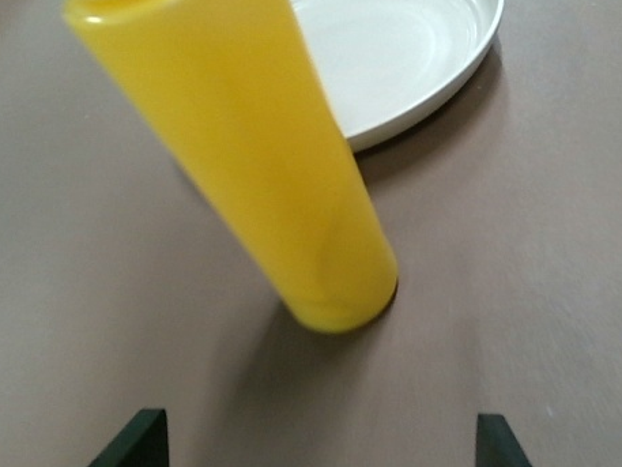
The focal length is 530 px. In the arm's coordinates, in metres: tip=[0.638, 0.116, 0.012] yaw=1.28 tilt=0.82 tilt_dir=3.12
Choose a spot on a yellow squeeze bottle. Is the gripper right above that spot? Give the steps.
Yellow squeeze bottle: at (177, 4)
Where the gripper would land: (336, 433)
Error right in the picture: about 0.011 m (as if seen from straight overhead; perspective puts the point's pixel left of the landing spot)
Error up in the picture: about 0.038 m
Picture right, in the arm's axes = (cos(yaw), sin(yaw)) = (cos(1.28), sin(1.28)) = (0.287, 0.958)
Picture up, in the arm's axes = (-sin(yaw), cos(yaw)) = (-0.958, 0.287)
Move = error right * picture right + error up * picture up = 0.011 * (0.287, 0.958) + 0.038 * (-0.958, 0.287) = (-0.033, 0.021) m
Target = tip + move = (0.638, 0.116) + (-0.033, 0.021) = (0.605, 0.137) m
Distance to move = sqrt((-0.033)^2 + 0.021^2) = 0.039 m
Lined up (within 0.02 m)? 0.039 >= 0.02, so no
